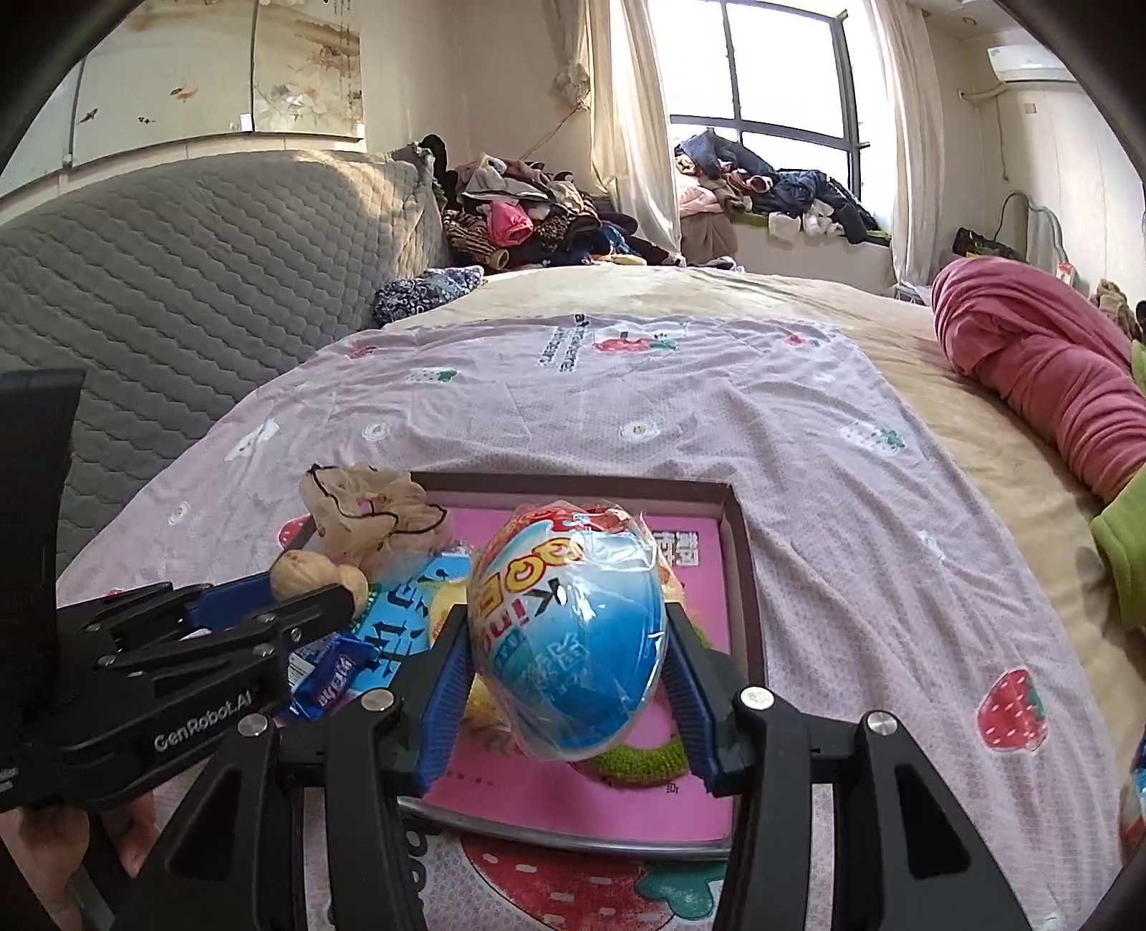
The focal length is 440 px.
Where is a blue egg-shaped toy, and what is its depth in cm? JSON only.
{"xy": [566, 602], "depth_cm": 8.6}
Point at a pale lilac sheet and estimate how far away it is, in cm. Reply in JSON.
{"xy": [901, 596], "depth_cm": 21.7}
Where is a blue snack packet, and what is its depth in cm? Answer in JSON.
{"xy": [320, 690], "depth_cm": 19.0}
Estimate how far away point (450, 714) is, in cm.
8.3
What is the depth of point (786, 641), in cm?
21.3
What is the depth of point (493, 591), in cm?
9.5
